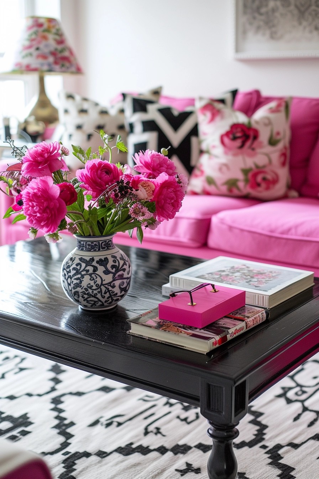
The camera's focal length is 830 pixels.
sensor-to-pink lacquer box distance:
7 feet
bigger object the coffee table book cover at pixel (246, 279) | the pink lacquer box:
The coffee table book cover
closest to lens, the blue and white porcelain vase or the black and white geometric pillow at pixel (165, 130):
The blue and white porcelain vase
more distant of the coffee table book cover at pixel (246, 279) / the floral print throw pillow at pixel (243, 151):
The floral print throw pillow
